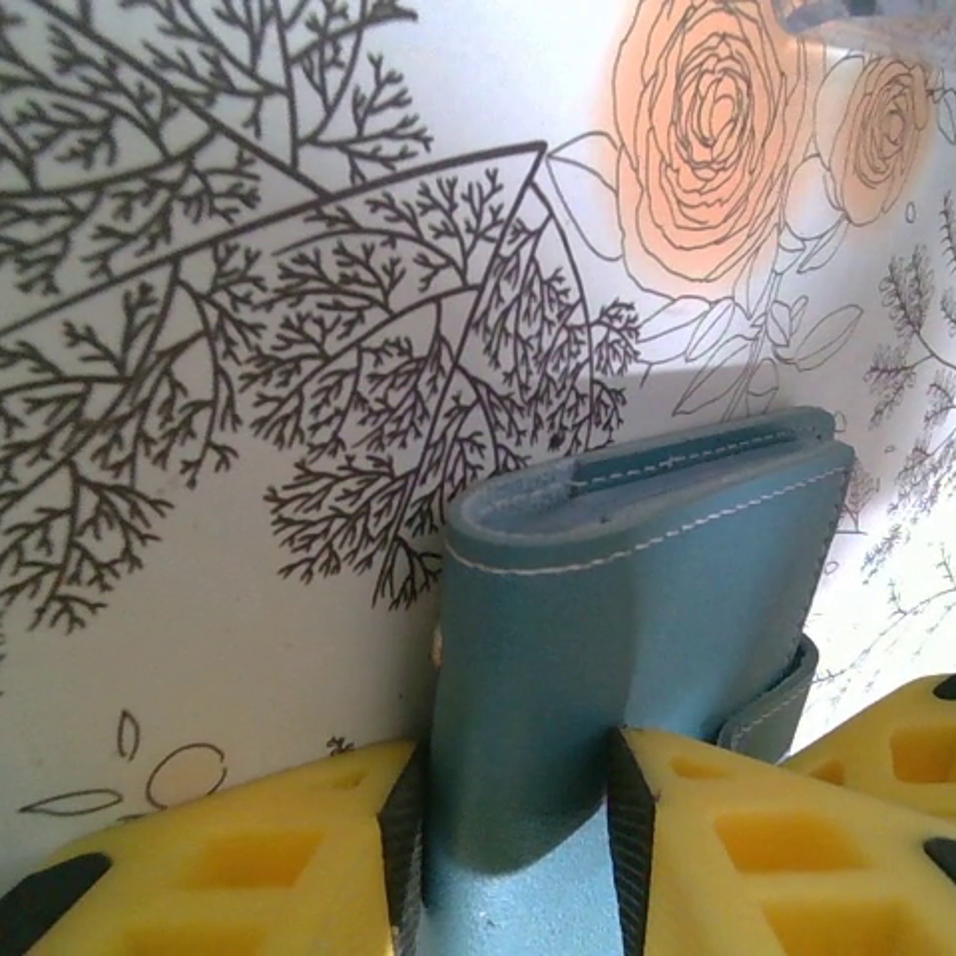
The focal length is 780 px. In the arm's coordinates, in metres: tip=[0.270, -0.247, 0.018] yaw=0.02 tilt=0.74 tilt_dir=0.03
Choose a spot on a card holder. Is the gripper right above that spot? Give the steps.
Card holder: pixel (652, 618)
Spot straight below the gripper: (513, 763)
Gap right in the picture ≈ 0.011 m
Gap up in the picture ≈ 0.021 m
Picture right, in the arm's axes = (cos(yaw), sin(yaw)) = (cos(0.02), sin(0.02)) = (1.000, 0.020)
Picture up, in the arm's axes = (-sin(yaw), cos(yaw)) = (-0.020, 1.000)
Move = gap right · picture right + gap up · picture up = 0.011 · (1.000, 0.020) + 0.021 · (-0.020, 1.000) = (0.011, 0.021) m
Goal = tip + move = (0.270, -0.247) + (0.011, 0.021) = (0.281, -0.226) m
Length of the move = √(0.011² + 0.021²) = 0.024 m
Lined up (within 0.02 m)? 0.024 ≥ 0.02, so no
